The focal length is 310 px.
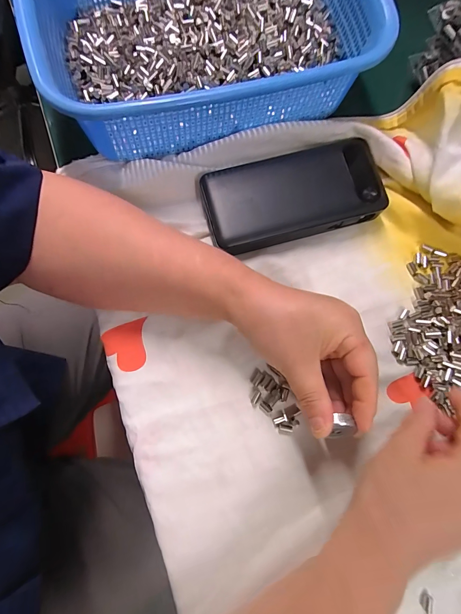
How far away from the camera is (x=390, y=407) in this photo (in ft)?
0.838

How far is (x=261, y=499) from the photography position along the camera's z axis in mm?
228

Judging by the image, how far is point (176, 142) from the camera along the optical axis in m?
0.285

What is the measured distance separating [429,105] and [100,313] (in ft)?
1.075

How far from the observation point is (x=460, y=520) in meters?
0.169

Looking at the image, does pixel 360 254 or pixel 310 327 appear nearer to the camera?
pixel 310 327

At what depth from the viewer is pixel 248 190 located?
0.911 feet

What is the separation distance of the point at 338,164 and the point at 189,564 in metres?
0.350

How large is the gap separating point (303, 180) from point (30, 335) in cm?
38.0

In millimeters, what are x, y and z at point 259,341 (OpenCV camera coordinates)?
(19, 24, 205)

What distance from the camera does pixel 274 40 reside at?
31.4 centimetres

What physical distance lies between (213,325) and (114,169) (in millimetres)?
175

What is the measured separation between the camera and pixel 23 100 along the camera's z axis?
1.058 m

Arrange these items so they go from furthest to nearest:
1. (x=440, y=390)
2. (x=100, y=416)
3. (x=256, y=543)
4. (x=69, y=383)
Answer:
(x=100, y=416)
(x=69, y=383)
(x=440, y=390)
(x=256, y=543)

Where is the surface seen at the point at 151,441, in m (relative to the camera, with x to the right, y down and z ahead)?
(-0.064, 0.109, 0.235)

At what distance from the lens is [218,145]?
0.292 meters

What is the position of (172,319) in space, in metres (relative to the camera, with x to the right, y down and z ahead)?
(-0.050, 0.012, 0.261)

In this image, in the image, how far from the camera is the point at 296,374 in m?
0.201

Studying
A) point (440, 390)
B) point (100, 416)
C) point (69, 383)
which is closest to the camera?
point (440, 390)

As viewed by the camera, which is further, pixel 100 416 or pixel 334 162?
pixel 100 416

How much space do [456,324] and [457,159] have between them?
13.2 cm

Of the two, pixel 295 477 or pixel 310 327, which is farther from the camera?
pixel 295 477

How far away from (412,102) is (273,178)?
0.143 meters
